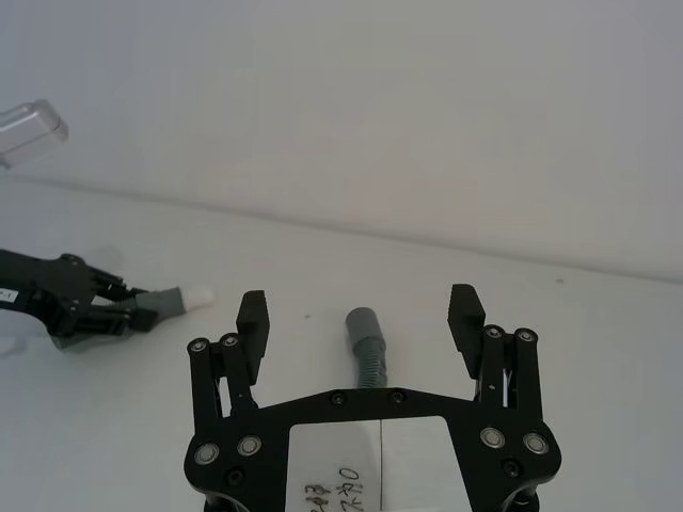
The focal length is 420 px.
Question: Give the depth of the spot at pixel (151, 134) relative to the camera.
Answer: 18.6 in.

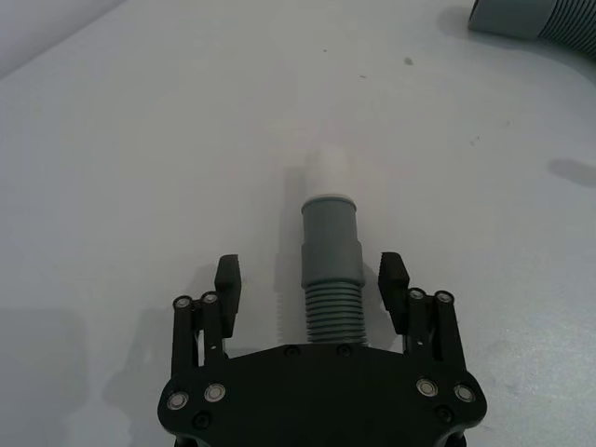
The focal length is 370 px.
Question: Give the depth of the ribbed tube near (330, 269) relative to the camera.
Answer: 6.1 in.

